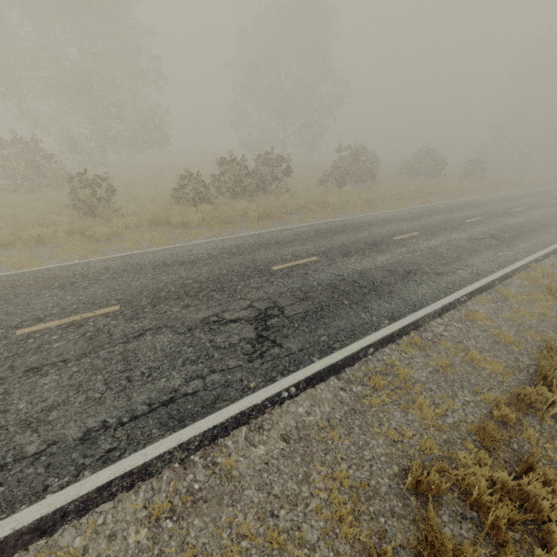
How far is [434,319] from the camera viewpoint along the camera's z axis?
6672 millimetres

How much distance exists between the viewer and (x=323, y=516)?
3.11m

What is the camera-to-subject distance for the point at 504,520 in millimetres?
2916

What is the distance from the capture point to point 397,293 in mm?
7410

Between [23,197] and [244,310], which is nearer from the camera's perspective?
[244,310]

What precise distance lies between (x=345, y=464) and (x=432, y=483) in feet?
3.36

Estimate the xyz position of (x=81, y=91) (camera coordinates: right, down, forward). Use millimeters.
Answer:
(-15738, -14904, 22234)

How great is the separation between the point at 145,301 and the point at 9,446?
3363 millimetres

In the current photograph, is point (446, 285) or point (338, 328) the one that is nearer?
point (338, 328)

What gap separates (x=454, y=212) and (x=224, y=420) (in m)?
17.2

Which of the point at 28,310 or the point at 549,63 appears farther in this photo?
the point at 549,63

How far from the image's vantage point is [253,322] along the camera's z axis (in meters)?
5.98

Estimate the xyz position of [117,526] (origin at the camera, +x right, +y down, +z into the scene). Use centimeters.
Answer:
(-174, 268, 300)

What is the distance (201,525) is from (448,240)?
480 inches

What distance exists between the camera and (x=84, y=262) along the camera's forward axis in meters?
8.51

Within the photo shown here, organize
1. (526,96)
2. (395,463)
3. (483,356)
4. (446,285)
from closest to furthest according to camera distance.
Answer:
(395,463), (483,356), (446,285), (526,96)

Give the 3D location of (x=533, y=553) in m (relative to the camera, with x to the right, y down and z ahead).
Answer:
(2.71, 2.93, 2.97)

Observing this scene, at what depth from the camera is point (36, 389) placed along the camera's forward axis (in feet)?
13.9

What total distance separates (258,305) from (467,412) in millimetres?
4366

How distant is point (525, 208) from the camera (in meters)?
17.8

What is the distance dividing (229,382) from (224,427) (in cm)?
74

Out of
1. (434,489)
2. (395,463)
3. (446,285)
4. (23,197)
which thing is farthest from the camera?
(23,197)

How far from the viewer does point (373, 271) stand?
8453mm
